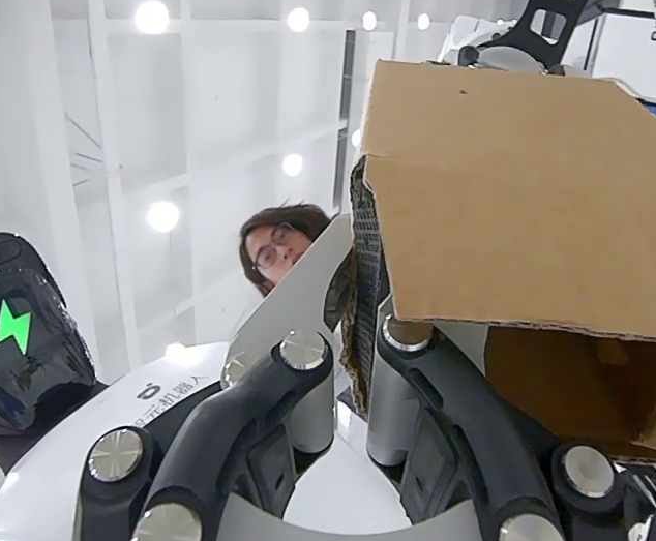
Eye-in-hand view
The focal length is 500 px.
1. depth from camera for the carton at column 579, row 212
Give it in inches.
about 3.5 inches
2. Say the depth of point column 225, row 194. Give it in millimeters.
about 4374 millimeters
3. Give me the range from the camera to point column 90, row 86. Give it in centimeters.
about 338.1 centimeters
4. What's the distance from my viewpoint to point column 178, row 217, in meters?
about 4.134 meters
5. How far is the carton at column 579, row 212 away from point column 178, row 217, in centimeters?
about 426.4 centimeters
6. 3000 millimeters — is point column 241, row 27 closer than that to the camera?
no
